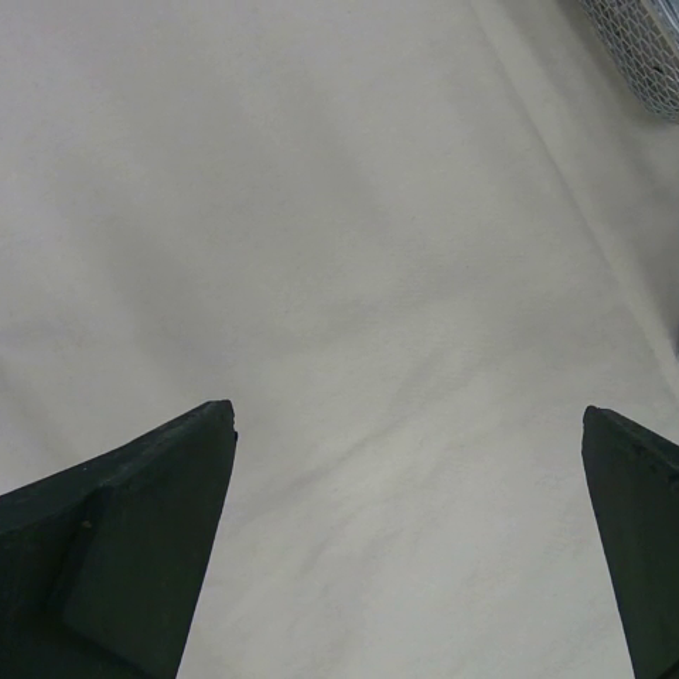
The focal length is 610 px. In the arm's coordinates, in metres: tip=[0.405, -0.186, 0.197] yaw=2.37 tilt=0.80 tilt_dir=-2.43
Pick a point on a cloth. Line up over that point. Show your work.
Cloth: at (340, 212)
Where the gripper would land: (381, 352)
Offset right in the picture: about -0.021 m
Offset up in the picture: about 0.072 m
Picture right, in the arm's axes = (cos(yaw), sin(yaw)) = (cos(2.37), sin(2.37)) = (-0.717, 0.697)
Picture up, in the arm's axes = (-sin(yaw), cos(yaw)) = (-0.697, -0.717)
Move = offset right * picture right + offset up * picture up = -0.021 * (-0.717, 0.697) + 0.072 * (-0.697, -0.717) = (-0.035, -0.066) m
Goal = tip + move = (0.405, -0.186) + (-0.035, -0.066) = (0.370, -0.252) m
Distance to move = sqrt((-0.035)^2 + (-0.066)^2) = 0.075 m
Lined up already (within 0.02 m)? 0.075 >= 0.02, so no
